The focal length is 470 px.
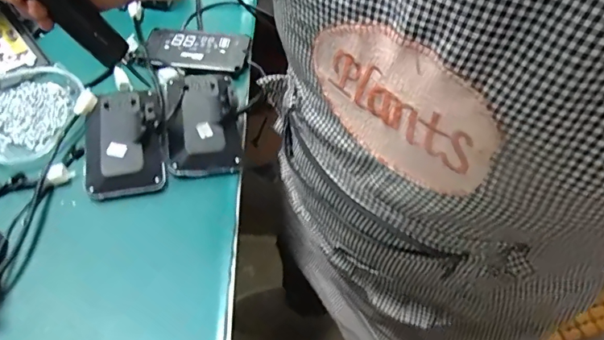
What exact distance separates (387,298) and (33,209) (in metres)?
0.406

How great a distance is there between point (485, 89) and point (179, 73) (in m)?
0.499

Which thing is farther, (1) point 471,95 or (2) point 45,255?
(2) point 45,255

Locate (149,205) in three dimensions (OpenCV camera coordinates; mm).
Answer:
(-179, 42, 539)

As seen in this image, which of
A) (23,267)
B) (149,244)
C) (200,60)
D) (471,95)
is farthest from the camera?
(200,60)

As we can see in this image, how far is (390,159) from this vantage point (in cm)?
30.8

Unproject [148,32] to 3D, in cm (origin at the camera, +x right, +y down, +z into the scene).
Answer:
(-23.7, -21.2, 69.7)

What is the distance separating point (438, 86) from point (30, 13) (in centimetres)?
34.1

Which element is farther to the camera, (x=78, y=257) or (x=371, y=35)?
(x=78, y=257)

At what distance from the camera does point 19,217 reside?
49.4 centimetres

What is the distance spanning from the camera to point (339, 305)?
29.33 inches

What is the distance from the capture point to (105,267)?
504mm

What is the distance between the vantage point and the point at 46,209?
1.684ft

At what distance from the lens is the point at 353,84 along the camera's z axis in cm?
29.2

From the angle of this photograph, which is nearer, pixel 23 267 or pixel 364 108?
pixel 364 108

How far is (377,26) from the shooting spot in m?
0.254

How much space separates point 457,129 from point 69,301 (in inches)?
16.71

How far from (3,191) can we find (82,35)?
9.26 inches

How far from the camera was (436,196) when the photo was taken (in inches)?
11.66

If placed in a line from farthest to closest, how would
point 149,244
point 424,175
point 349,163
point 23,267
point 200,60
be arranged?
point 200,60
point 149,244
point 23,267
point 349,163
point 424,175

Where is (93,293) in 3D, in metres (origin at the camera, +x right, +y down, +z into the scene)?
(-0.223, 0.133, 0.489)

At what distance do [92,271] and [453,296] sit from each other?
370mm

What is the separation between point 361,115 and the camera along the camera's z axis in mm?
304
